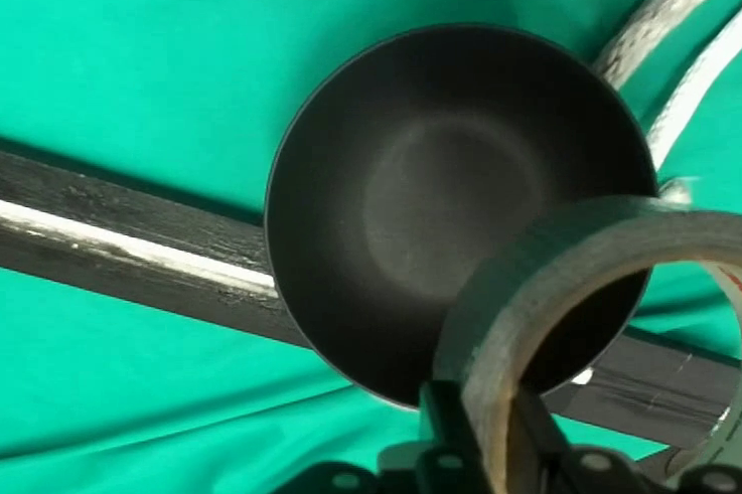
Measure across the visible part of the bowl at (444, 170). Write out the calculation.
True span ≈ 16.1 cm
Opposite edges: (290, 312), (578, 59)
Span in pixels = √((578 − 290)² + (312 − 59)²) = 383 px
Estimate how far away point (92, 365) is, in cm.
45.3
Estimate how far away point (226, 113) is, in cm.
35.6
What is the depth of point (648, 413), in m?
0.46
